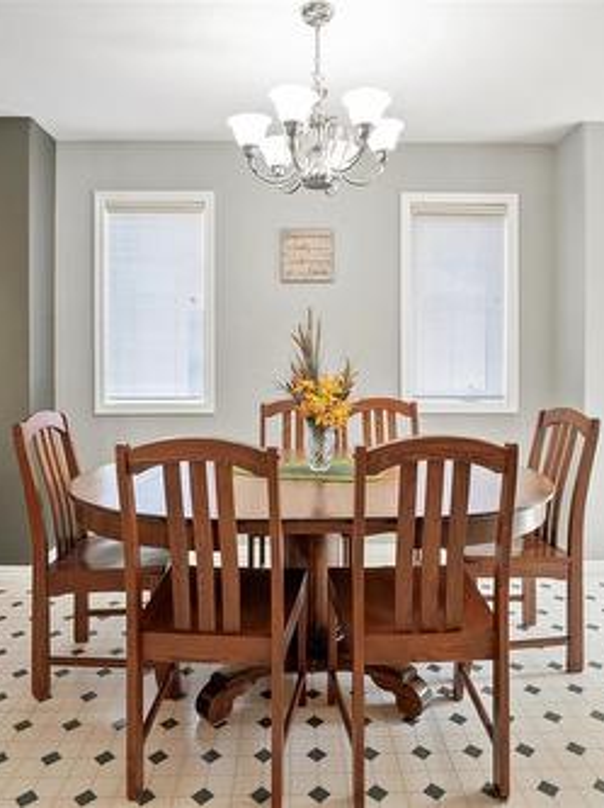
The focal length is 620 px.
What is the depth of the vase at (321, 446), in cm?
224.8
